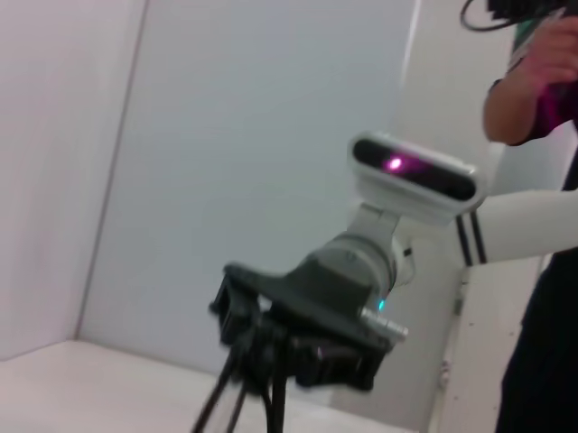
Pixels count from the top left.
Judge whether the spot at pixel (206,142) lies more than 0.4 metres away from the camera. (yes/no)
yes

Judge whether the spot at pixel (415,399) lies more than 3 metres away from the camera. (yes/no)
no

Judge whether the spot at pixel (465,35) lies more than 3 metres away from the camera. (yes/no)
no

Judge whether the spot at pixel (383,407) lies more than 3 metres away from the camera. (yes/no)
no

